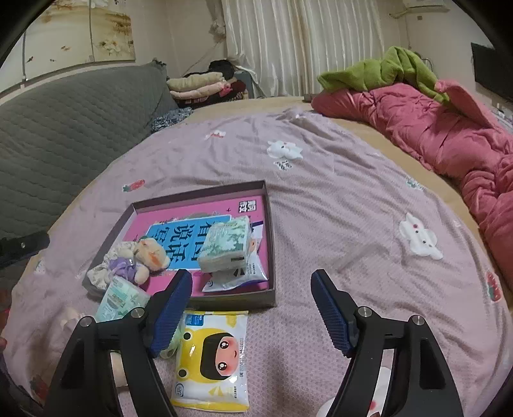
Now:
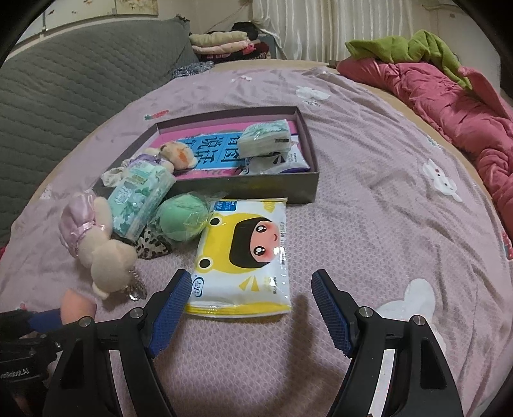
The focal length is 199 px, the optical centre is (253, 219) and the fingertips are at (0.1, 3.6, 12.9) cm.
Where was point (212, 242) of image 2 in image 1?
[186, 355]
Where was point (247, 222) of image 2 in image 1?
[213, 337]
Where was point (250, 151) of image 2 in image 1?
[210, 267]
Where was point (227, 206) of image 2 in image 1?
[196, 320]
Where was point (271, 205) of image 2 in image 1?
[233, 319]
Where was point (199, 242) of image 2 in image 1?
[176, 354]
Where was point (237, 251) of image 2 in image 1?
[206, 365]
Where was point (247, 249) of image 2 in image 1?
[213, 363]
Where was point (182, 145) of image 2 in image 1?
[154, 246]
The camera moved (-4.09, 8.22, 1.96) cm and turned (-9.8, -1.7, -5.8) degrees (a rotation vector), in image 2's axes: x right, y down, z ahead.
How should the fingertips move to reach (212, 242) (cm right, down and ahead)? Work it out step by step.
In image 1: (186, 355)
Lens distortion: too large to triangulate
Depth by eye ≈ 16.0 cm
Right of the camera = (x − centre x) × depth ÷ focal length = (212 − 253) × 16.0 ÷ 199 = -3.3 cm
Down from the camera = (y − centre y) × depth ÷ focal length = (242 − 219) × 16.0 ÷ 199 = 1.8 cm
Offset = (right, down, depth) − fingertips = (-3.3, 1.8, 16.0) − (0.1, 3.6, 12.9) = (-3.4, -1.8, 3.1) cm
Would closing now pinch that exact spot? no
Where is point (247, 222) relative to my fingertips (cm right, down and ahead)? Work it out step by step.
In image 1: (213, 337)
Lens distortion: too large to triangulate
Depth by eye ≈ 17.3 cm
Right of the camera = (x − centre x) × depth ÷ focal length = (247 − 253) × 17.3 ÷ 199 = -0.5 cm
Down from the camera = (y − centre y) × depth ÷ focal length = (222 − 219) × 17.3 ÷ 199 = 0.3 cm
Offset = (right, down, depth) − fingertips = (-0.5, 0.3, 17.3) − (0.1, 3.6, 12.9) = (-0.6, -3.3, 4.4) cm
Would closing now pinch that exact spot? no
